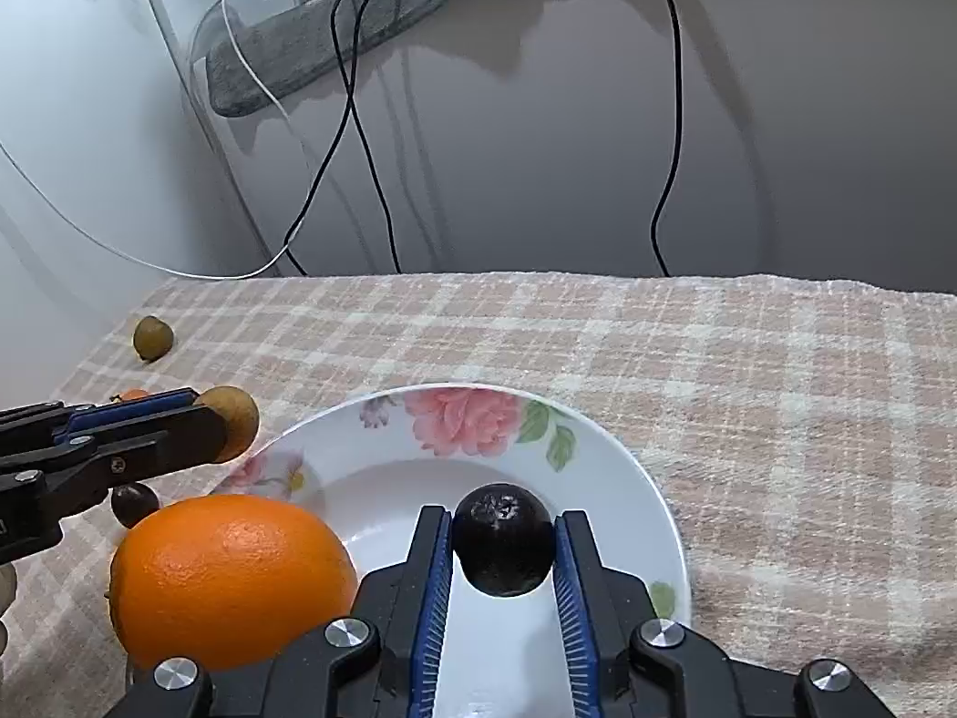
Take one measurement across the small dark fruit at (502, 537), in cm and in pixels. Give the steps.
Actual span ~ 2.5 cm
Opposite edges: (502, 483), (502, 598)
Span in pixels = 598 - 483 = 115 px
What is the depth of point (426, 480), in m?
0.197
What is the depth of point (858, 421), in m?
0.180
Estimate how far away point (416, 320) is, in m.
0.306
